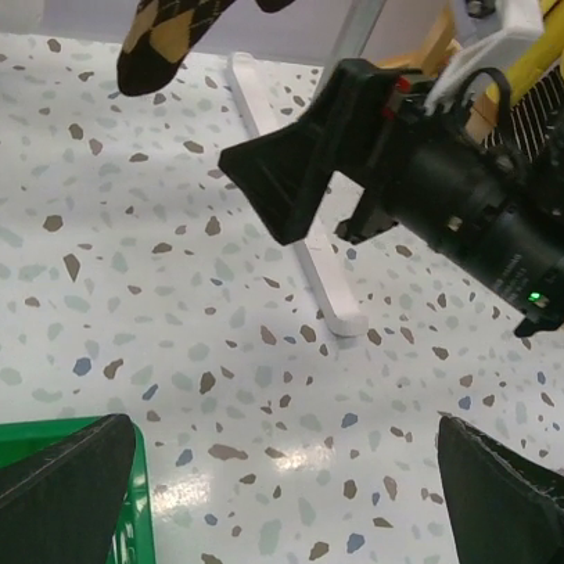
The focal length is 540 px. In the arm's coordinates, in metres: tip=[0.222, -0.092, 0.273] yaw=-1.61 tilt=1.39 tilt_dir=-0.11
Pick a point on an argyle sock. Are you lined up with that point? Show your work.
Argyle sock: pixel (168, 28)
Where the gripper would land if lowered vertically: (149, 560)
Gap right in the picture ≈ -0.057 m (measured in the arm's xy plane; from this camera angle, the point appears right of the landing spot)
Gap up in the picture ≈ 0.342 m
Picture right, in the arm's axes = (cos(yaw), sin(yaw)) = (cos(-1.61), sin(-1.61)) = (-0.039, -0.999)
Picture up, in the arm's axes = (-sin(yaw), cos(yaw)) = (0.999, -0.039)
Move = gap right · picture right + gap up · picture up = -0.057 · (-0.039, -0.999) + 0.342 · (0.999, -0.039) = (0.344, 0.044) m
New position = tip + move = (0.222, -0.092) + (0.344, 0.044) = (0.566, -0.048) m
Distance to move = √(0.344² + 0.044²) = 0.347 m
Lined up (within 0.02 m)? 0.347 ≥ 0.02, so no
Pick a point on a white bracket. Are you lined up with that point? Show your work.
White bracket: pixel (324, 273)
Where the gripper would land if lowered vertically: (149, 560)
Gap right in the picture ≈ 0.125 m
Gap up in the picture ≈ 0.263 m
Picture right, in the arm's axes = (cos(yaw), sin(yaw)) = (cos(-1.61), sin(-1.61)) = (-0.039, -0.999)
Picture up, in the arm's axes = (-sin(yaw), cos(yaw)) = (0.999, -0.039)
Move = gap right · picture right + gap up · picture up = 0.125 · (-0.039, -0.999) + 0.263 · (0.999, -0.039) = (0.258, -0.135) m
New position = tip + move = (0.222, -0.092) + (0.258, -0.135) = (0.480, -0.227) m
Distance to move = √(0.258² + (-0.135)²) = 0.291 m
Lined up (within 0.02 m)? 0.291 ≥ 0.02, so no
